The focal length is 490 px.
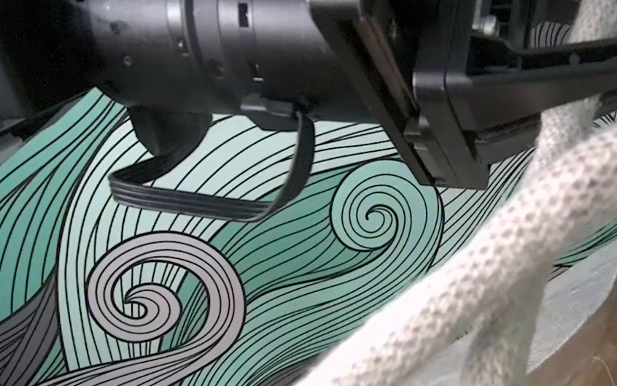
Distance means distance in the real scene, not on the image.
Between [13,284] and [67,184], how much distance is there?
12.7cm

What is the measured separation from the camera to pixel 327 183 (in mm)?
628

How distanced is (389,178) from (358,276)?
133mm

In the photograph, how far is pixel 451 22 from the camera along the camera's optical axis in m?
0.12

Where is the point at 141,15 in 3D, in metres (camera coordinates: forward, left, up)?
(0.175, 0.046, 0.049)

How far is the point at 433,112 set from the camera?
0.437 ft

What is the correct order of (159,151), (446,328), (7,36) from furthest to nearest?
(159,151), (7,36), (446,328)

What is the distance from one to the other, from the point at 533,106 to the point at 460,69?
0.02m

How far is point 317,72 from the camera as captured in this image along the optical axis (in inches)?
5.97

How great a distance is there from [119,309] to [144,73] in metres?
0.55

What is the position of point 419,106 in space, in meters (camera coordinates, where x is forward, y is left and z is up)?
(0.134, -0.031, 0.022)

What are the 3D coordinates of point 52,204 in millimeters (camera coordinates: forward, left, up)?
(637, 255, -15)

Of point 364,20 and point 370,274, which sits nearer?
point 364,20

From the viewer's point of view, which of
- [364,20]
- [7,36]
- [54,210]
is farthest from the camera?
[54,210]

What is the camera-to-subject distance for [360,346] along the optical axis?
0.268ft

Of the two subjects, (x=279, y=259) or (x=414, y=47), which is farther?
(x=279, y=259)

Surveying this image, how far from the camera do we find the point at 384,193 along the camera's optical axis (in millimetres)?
631

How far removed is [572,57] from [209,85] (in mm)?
112

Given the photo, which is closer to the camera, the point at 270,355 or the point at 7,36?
the point at 7,36

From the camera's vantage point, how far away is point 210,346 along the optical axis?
27.36 inches

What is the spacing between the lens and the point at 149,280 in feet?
2.19

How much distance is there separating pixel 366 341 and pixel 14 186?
62.3 cm

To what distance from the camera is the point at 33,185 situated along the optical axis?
2.063 feet
